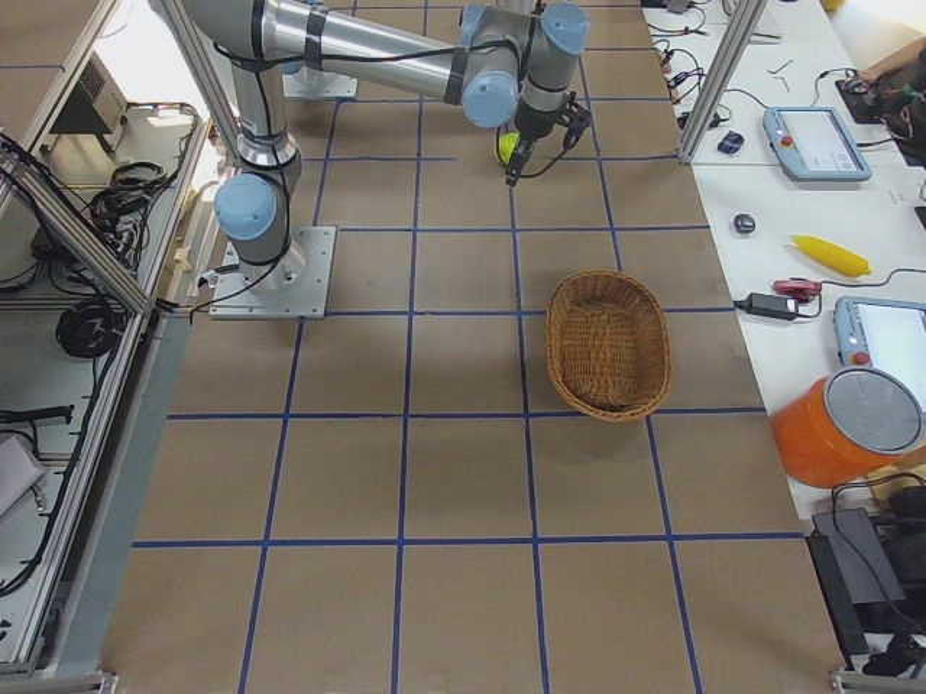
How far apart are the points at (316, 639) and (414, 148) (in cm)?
116.3
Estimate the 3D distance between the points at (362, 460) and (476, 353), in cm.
31.9
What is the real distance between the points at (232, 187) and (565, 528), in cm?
89.9
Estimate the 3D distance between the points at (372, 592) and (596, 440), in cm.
49.1
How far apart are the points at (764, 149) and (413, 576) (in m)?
1.479
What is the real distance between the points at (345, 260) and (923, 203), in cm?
153.4
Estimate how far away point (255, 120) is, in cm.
98.6
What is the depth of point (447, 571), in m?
0.921
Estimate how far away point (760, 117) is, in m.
1.591
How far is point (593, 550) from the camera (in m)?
0.936
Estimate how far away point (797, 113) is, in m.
1.583
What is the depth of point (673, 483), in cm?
99.2
